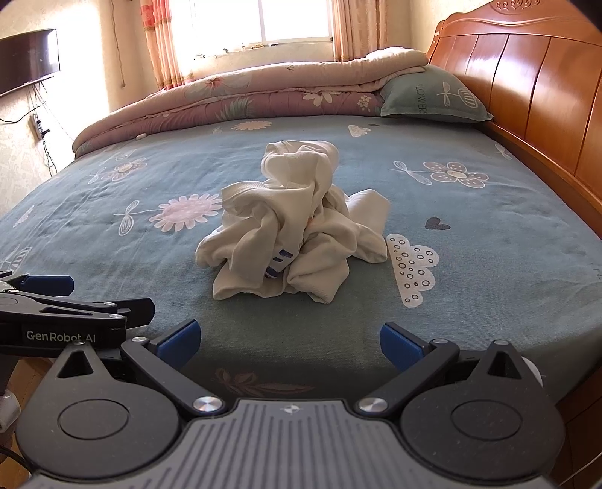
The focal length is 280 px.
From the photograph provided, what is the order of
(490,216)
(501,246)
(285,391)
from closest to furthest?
1. (285,391)
2. (501,246)
3. (490,216)

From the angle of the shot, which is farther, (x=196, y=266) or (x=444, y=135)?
(x=444, y=135)

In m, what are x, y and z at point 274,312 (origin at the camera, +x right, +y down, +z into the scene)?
(-0.019, 0.059, 0.309)

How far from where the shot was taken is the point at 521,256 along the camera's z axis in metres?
0.32

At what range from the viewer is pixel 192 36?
6.692 feet

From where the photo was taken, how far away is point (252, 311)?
0.31 m

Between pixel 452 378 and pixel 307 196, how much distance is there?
227 mm

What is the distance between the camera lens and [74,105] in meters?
1.50

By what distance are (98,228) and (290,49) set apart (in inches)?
98.12

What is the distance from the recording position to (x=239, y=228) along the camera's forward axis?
31.2 cm

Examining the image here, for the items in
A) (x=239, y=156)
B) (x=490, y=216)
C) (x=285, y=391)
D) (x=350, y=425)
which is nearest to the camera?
(x=350, y=425)

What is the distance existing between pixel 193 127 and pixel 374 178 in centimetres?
90.5

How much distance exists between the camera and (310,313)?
0.994 ft

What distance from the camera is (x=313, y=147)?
1.113 ft

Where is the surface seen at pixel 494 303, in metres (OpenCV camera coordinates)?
(0.246, 0.054, 0.271)

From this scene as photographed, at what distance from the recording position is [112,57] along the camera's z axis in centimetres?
174.0

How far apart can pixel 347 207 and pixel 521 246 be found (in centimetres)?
29.7

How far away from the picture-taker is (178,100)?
105.3 centimetres

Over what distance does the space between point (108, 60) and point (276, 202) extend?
287.1 centimetres

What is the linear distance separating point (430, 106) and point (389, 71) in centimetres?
24.1

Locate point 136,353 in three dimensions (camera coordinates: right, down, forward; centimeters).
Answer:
(-4.8, 2.9, 7.5)

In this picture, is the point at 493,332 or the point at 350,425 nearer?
the point at 350,425

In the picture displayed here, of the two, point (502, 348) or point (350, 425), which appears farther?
point (502, 348)
